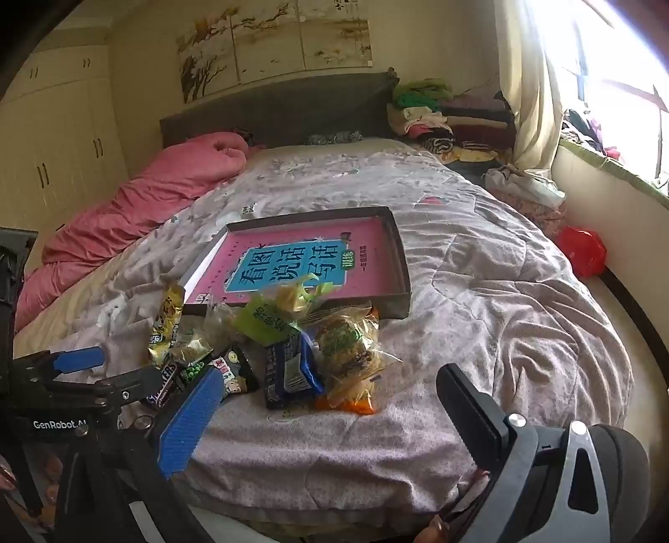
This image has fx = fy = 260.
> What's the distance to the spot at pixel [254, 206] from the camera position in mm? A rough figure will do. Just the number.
568
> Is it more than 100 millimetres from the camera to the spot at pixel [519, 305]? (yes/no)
Yes
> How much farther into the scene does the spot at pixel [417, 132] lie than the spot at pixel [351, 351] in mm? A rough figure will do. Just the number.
1217
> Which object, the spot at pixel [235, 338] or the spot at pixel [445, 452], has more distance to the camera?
spot at pixel [235, 338]
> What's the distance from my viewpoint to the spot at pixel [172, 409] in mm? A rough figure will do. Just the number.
75
